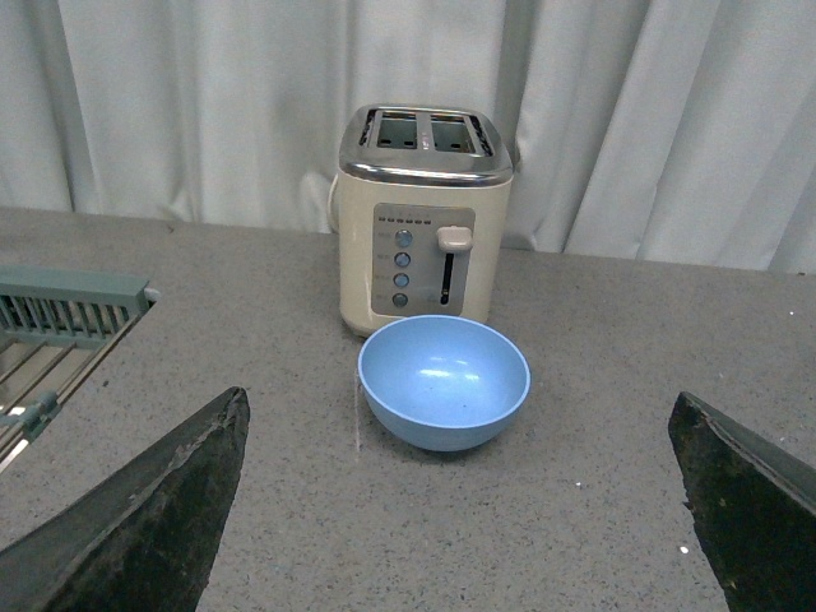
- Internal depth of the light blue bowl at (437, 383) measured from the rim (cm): 5.3
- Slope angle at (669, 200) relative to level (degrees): 88
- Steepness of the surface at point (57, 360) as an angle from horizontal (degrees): 8
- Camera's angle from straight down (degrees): 58
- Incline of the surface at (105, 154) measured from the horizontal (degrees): 83
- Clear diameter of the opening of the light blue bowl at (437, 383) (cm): 13.1
